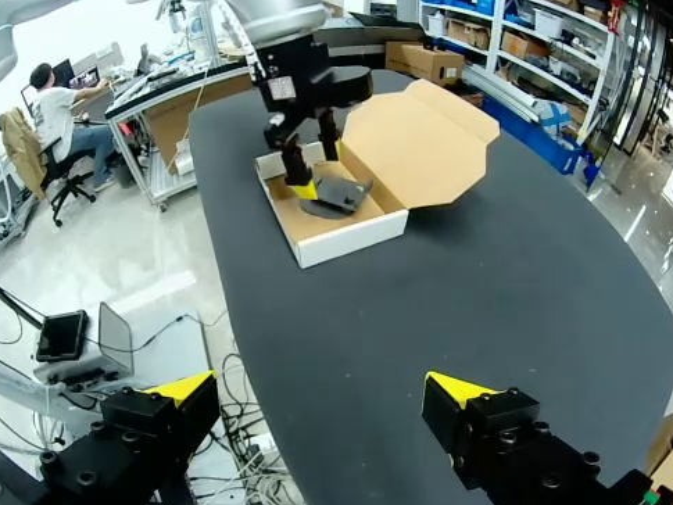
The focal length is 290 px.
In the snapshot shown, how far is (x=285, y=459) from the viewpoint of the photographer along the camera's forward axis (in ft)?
0.693

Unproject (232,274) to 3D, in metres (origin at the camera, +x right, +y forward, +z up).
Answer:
(-0.127, 0.342, -0.026)

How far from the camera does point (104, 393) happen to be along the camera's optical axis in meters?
0.717

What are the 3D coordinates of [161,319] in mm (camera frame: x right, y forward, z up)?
(-697, 997, -266)

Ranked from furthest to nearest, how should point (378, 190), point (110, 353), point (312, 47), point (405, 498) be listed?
point (110, 353), point (378, 190), point (312, 47), point (405, 498)

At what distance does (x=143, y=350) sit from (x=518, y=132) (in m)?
2.912

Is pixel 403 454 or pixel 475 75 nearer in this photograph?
pixel 403 454

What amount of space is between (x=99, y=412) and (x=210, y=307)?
2.134 feet

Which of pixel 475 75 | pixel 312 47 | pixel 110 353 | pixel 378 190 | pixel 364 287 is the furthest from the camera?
pixel 475 75

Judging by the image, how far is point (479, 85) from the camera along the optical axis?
2.203 metres

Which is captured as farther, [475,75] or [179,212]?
[475,75]

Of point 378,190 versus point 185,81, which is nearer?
point 378,190

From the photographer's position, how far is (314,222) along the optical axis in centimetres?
39.0

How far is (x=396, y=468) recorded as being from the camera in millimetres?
205

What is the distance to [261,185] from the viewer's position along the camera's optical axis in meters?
0.444

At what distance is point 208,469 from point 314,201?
858mm

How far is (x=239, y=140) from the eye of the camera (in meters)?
0.556

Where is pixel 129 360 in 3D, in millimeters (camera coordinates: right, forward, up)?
(-772, 840, -399)

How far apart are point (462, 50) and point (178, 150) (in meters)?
2.996

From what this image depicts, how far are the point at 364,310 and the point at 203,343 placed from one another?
0.863 metres

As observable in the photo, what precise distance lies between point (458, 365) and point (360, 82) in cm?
30.1

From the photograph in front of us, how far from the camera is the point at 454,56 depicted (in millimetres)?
1745

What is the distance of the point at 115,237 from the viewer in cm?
142.5
